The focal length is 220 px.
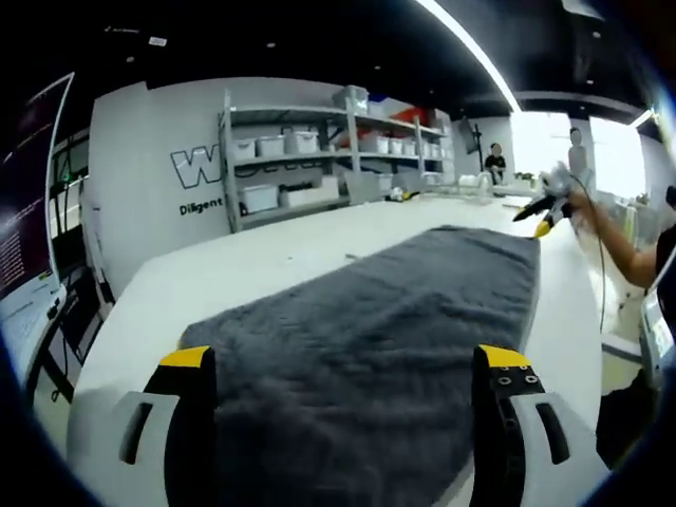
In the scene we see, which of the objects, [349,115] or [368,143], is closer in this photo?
[349,115]

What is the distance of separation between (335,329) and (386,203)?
1.21m

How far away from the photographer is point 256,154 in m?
2.17

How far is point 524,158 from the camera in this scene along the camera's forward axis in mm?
3775

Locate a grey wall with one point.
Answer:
[148, 180]

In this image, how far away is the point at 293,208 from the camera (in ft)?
7.75

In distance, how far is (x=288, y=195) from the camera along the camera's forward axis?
7.898ft

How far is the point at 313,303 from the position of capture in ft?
0.99

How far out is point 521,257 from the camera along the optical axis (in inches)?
13.65

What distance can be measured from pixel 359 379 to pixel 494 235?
1.724 ft

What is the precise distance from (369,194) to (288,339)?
243.9 cm

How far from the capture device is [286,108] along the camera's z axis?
1.99m

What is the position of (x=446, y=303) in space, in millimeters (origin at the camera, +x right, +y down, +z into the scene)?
(132, 65, 260)

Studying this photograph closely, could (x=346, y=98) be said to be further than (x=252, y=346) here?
Yes

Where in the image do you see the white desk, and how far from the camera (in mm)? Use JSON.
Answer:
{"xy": [264, 264], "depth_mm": 493}

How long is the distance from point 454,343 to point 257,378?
19.1cm

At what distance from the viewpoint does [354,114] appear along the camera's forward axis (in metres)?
2.52

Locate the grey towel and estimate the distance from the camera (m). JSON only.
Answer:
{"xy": [392, 317], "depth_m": 0.250}

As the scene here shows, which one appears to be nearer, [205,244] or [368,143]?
[205,244]

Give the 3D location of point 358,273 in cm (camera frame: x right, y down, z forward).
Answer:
(2.7, 3.6, 38.8)
